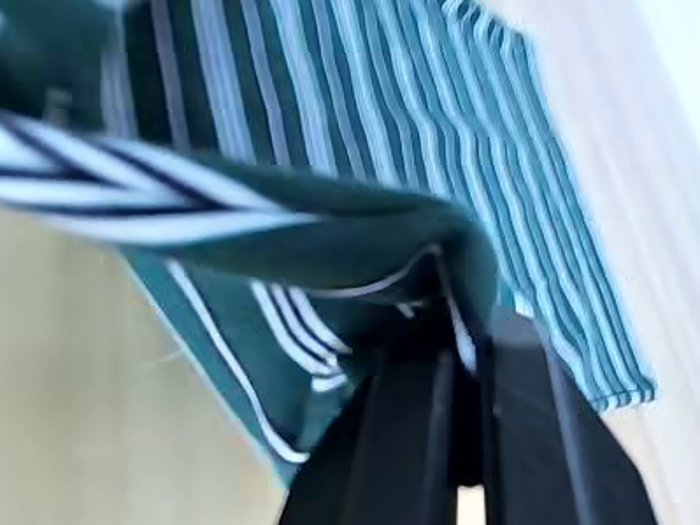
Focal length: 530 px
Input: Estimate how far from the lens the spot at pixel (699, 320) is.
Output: approximately 0.446 m
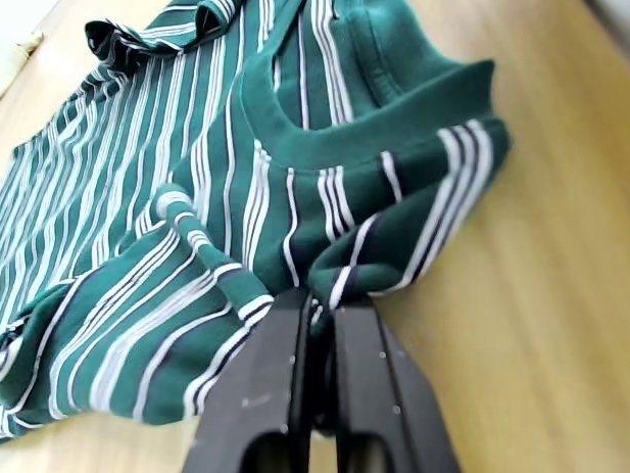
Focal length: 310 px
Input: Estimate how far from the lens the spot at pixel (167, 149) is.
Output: approximately 0.184 m
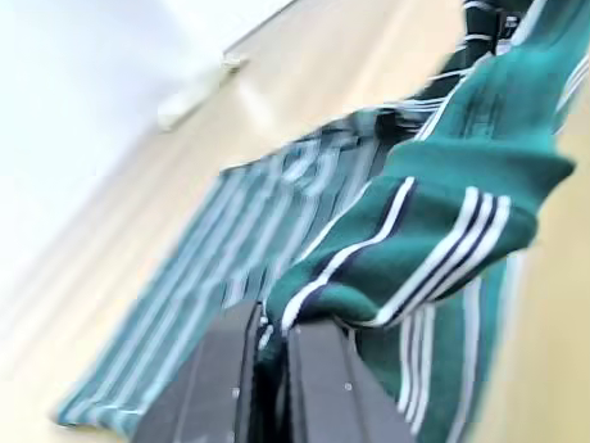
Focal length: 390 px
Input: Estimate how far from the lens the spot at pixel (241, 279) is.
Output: approximately 0.265 m
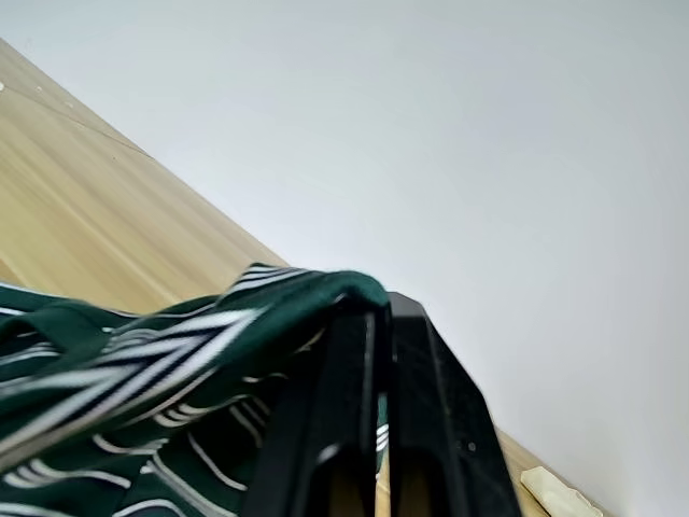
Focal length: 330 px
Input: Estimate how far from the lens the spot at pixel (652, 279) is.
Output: approximately 0.542 m
